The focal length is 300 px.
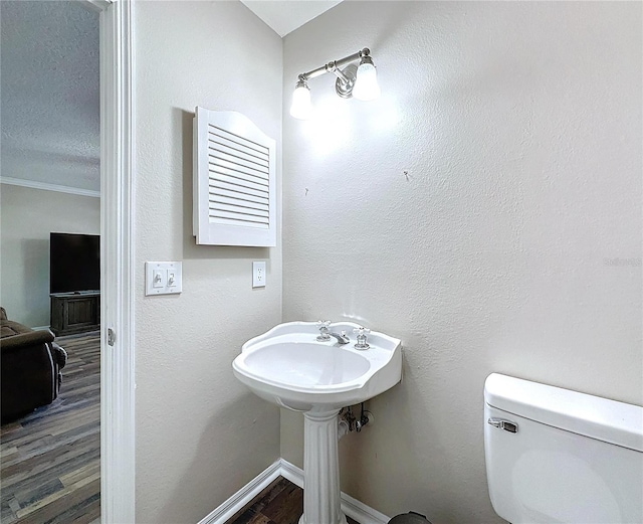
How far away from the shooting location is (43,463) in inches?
69.7

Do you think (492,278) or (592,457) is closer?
(592,457)

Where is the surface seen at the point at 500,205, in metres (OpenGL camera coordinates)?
(0.59, 0.19, -0.98)

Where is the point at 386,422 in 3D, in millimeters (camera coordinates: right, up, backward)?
(266, -660, -1220)

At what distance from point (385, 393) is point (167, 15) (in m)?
1.68

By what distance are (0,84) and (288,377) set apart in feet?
8.79

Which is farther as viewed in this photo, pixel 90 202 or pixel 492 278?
pixel 90 202

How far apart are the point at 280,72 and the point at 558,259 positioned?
150cm

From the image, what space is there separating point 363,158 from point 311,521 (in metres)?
1.44

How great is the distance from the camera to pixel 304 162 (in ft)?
4.80

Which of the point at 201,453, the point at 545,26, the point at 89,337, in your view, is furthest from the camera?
the point at 89,337

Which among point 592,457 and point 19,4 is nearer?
point 592,457

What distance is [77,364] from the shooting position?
346cm

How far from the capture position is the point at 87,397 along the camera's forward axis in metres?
2.61

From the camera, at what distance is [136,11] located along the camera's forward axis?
1.01 meters

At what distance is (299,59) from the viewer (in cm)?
149

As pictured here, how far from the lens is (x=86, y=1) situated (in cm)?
93

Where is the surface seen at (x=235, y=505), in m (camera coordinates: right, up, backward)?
(-0.39, -1.09, -1.33)

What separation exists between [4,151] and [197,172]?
3.78 m

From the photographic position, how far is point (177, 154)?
1129 mm

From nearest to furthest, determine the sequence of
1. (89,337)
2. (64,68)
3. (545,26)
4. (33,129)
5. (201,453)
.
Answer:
(545,26) → (201,453) → (64,68) → (33,129) → (89,337)

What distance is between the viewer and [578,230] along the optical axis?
857 mm

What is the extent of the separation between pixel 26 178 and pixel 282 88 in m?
5.06
